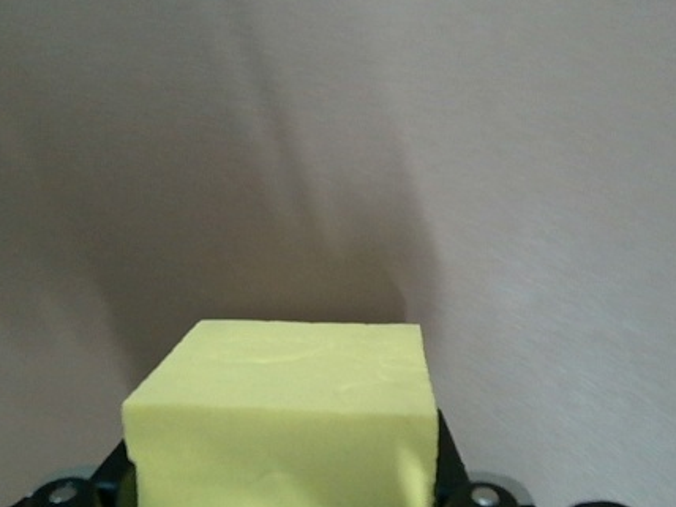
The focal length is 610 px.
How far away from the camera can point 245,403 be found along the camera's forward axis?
118 millimetres

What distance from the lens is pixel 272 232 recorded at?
0.18 m

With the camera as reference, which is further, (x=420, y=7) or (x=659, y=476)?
(x=659, y=476)

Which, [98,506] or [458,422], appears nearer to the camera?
[98,506]

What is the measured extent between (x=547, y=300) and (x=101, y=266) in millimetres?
133

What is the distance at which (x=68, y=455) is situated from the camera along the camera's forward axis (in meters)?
0.20

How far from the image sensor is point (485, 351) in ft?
0.60

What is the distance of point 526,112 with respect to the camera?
0.17 metres

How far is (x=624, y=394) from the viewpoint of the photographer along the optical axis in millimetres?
184

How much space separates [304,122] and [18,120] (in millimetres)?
85

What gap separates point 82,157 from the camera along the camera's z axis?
0.584 feet

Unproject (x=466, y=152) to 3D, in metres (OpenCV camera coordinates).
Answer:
(0.036, -0.029, 0.172)

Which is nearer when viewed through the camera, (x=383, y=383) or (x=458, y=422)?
(x=383, y=383)

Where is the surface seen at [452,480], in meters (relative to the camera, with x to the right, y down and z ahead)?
(0.023, 0.046, 0.125)

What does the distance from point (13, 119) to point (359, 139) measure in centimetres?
10.2

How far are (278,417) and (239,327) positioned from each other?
0.172 ft

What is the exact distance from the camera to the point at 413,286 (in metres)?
0.18
